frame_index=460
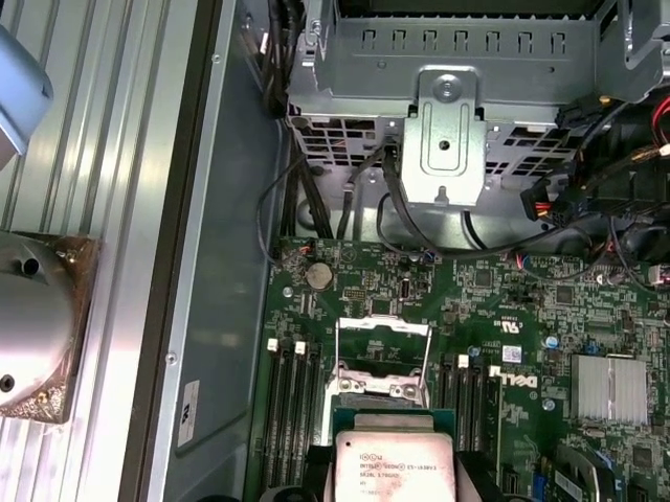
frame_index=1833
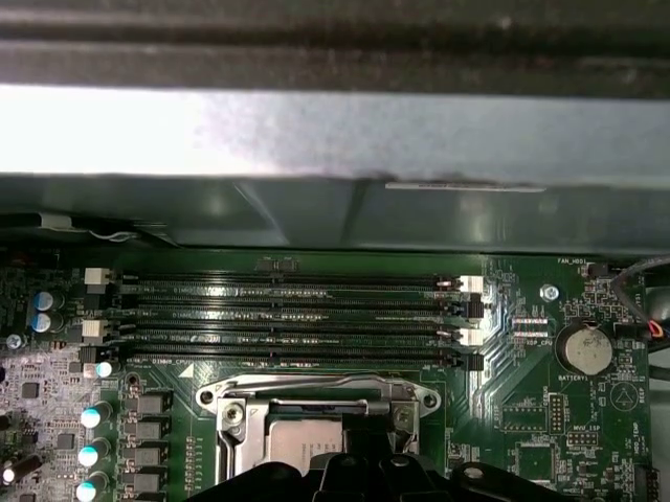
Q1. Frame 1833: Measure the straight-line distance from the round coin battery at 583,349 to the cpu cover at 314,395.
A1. The vector from the round coin battery at 583,349 to the cpu cover at 314,395 has a length of 11.4 cm.

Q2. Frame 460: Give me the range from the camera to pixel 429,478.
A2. Pixel 429,478 is at a depth of 14.2 cm.

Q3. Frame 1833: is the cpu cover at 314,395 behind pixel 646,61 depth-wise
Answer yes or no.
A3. yes

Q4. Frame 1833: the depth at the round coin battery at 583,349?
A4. From the lens, the round coin battery at 583,349 is about 17.2 cm away.

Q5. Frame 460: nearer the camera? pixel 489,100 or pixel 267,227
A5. Depth-wise, of pixel 489,100 and pixel 267,227, the nearer is pixel 489,100.

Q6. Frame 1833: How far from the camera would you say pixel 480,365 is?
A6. Looking through the camera, pixel 480,365 is about 16.1 cm away.

